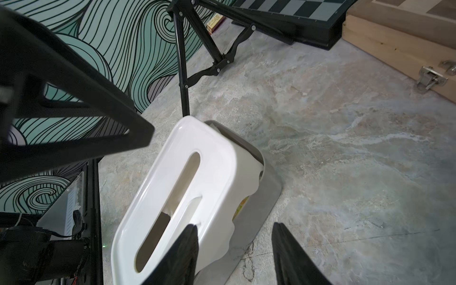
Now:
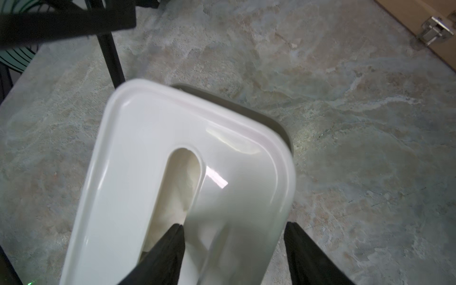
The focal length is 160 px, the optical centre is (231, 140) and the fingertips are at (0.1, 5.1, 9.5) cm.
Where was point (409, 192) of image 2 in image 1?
[417, 231]
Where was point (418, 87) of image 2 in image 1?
[424, 125]
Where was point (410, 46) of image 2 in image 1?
[413, 90]
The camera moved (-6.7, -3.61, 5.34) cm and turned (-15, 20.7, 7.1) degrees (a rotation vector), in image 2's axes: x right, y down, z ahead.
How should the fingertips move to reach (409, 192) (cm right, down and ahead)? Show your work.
Same point in image 1: (417, 231)
Lens distortion: small
Without the rotation = (417, 231) rotated by (15, -20.7, -7.1) degrees = (315, 153)
Disparity in x = 315 - 409 = -94 px
Pixels from centre = 315 - 231 = 84 px
Depth = (focal length * move right - pixels from centre * move ahead) / disparity = (160 * (-6.7) - 84 * 5.34) / (-94) = (-1072 - 448.56) / (-94) = -1520.56 / (-94) = 16.2 cm
Right of the camera ~ 18.0 cm
Down from the camera ~ 4.9 cm
Offset = (right, down, depth) - fingertips = (18.0, 4.9, 16.2) - (0.1, 5.1, 9.5) = (17.9, -0.2, 6.7) cm
Between the fingers? no
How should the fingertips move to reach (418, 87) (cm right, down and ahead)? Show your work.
Same point in image 1: (424, 125)
Lens distortion: small
Without the rotation = (424, 125) rotated by (15, -20.7, -7.1) degrees = (325, 75)
Disparity in x = 325 - 418 = -93 px
Pixels from centre = 325 - 231 = 94 px
Depth = (focal length * move right - pixels from centre * move ahead) / disparity = (160 * (-6.7) - 94 * 5.34) / (-93) = (-1072 - 501.96) / (-93) = -1573.96 / (-93) = 16.9 cm
Right of the camera ~ 19.7 cm
Down from the camera ~ -5.3 cm
Offset = (right, down, depth) - fingertips = (19.7, -5.3, 16.9) - (0.1, 5.1, 9.5) = (19.6, -10.4, 7.4) cm
Between the fingers? no
